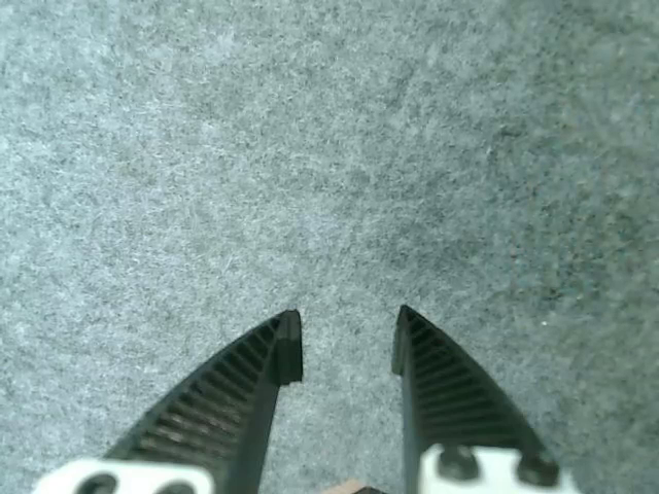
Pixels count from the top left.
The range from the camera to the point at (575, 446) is 19 centimetres.
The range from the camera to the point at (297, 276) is 18 centimetres.
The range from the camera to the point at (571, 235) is 18 centimetres.
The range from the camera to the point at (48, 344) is 19 centimetres.
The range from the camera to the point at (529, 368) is 19 centimetres.
